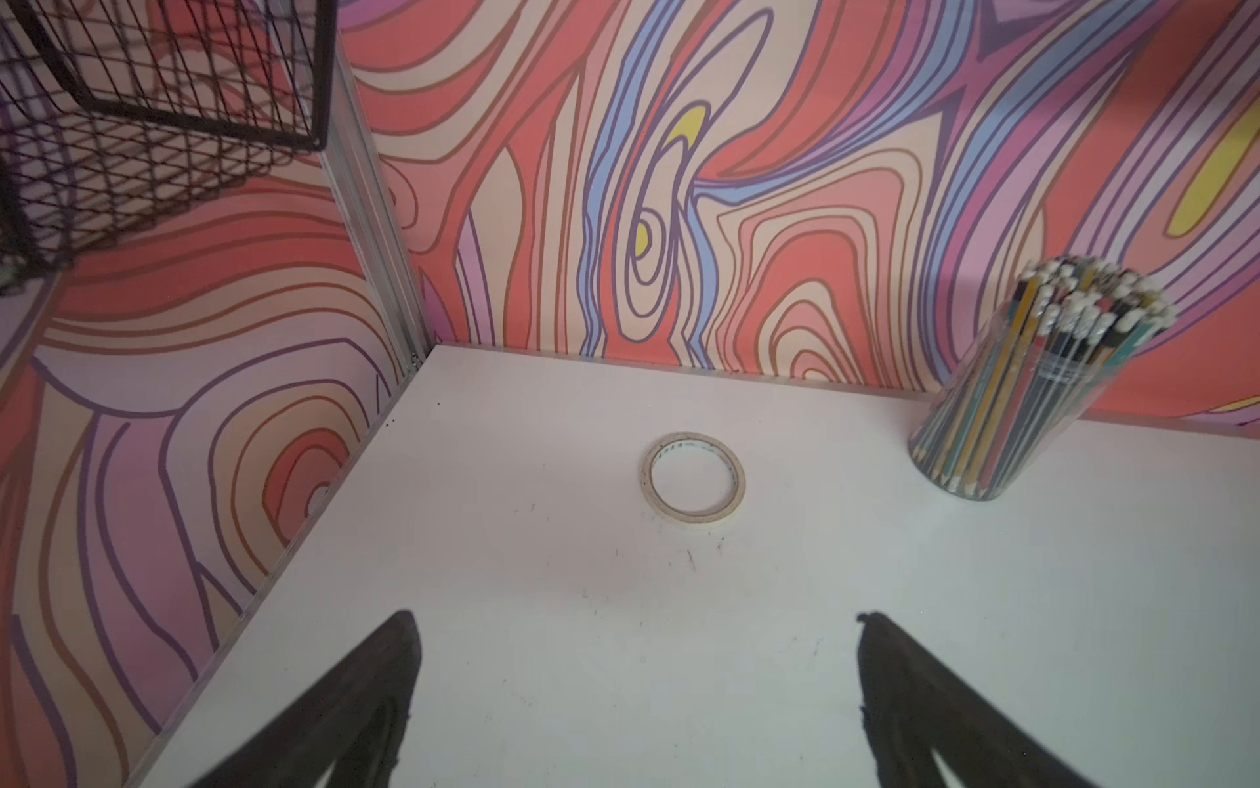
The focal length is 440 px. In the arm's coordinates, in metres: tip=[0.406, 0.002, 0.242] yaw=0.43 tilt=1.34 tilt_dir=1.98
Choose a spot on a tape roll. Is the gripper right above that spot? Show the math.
Tape roll: at (690, 519)
Going straight down, the gripper lands: below the picture
Error right in the picture: about 0.061 m
Error up in the picture: about 0.169 m
Picture right, in the arm's axes = (cos(yaw), sin(yaw)) = (cos(0.43), sin(0.43)) = (0.909, 0.417)
Picture up, in the arm's axes = (-sin(yaw), cos(yaw)) = (-0.417, 0.909)
Move = error right * picture right + error up * picture up = 0.061 * (0.909, 0.417) + 0.169 * (-0.417, 0.909) = (-0.015, 0.179) m
Target = tip + move = (0.406, 0.002) + (-0.015, 0.179) = (0.391, 0.181) m
Length of the move = sqrt((-0.015)^2 + 0.179^2) = 0.180 m
Lined up (within 0.02 m)? 0.180 >= 0.02, so no
